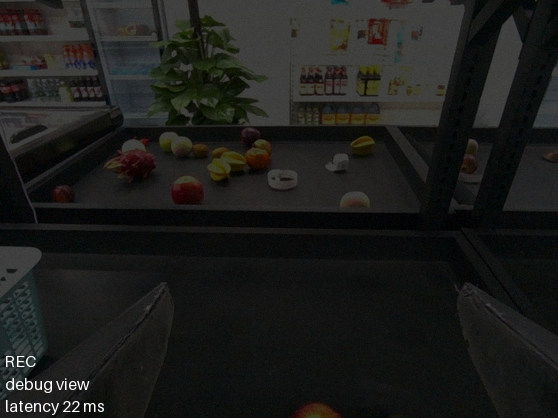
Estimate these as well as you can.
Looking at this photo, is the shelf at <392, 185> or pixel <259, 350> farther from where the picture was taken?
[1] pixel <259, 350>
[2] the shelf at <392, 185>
2
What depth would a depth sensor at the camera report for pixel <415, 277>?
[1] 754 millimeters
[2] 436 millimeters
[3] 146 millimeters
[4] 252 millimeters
1
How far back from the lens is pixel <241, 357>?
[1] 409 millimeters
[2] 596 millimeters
2
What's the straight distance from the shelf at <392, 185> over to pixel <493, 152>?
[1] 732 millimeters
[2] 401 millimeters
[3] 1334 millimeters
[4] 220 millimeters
2
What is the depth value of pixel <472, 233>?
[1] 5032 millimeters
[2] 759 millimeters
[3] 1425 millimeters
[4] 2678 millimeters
2
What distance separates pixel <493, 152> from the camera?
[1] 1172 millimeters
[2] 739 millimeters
2
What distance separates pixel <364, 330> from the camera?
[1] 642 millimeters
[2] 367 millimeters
1
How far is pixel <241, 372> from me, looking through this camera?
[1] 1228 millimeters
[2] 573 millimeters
2
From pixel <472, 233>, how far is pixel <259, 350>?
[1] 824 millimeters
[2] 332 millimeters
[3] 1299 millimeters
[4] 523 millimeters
4
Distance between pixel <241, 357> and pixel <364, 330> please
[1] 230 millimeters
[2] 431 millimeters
1
